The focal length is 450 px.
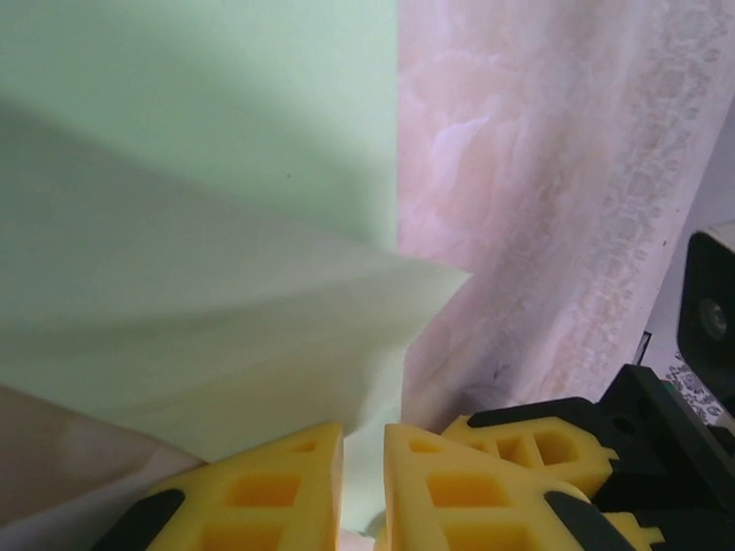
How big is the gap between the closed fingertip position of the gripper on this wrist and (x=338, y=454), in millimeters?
12

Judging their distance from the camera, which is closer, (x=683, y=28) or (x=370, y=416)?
(x=370, y=416)

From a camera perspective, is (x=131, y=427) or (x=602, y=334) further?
(x=602, y=334)

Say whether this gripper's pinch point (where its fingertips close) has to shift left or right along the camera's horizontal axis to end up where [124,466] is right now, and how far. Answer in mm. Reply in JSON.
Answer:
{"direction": "left", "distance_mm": 33}

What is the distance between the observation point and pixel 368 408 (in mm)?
99

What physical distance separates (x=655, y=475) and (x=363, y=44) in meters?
0.115

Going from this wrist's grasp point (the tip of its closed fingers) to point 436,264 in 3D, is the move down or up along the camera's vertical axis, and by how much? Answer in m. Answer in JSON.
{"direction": "up", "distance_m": 0.038}

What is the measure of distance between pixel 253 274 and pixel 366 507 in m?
0.078

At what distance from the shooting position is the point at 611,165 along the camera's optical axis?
0.191 m

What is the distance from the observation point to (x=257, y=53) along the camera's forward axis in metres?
0.056

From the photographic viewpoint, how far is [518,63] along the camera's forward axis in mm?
103

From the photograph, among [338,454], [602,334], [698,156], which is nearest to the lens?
[338,454]

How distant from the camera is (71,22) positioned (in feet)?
0.136

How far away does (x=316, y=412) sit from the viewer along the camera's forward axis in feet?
0.284

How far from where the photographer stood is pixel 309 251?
0.073 m

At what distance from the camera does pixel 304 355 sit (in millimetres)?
80

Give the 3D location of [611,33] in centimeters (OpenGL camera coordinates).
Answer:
(7.9, 7.7, -14.0)

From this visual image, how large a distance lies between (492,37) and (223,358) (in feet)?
0.268

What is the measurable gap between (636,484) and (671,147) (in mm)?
249

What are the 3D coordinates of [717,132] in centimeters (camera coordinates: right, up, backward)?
(33.5, 13.8, -41.9)

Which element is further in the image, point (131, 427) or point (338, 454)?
point (338, 454)

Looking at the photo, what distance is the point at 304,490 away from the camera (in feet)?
0.212

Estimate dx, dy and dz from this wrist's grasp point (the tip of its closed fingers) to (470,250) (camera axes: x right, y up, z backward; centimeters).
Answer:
(2.8, 4.2, -2.4)

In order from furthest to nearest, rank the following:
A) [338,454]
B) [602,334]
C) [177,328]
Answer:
[602,334]
[338,454]
[177,328]

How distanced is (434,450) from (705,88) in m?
0.348

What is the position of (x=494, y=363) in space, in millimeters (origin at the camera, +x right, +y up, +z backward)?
(48, -30, -162)

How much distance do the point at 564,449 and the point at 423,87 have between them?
0.308 feet
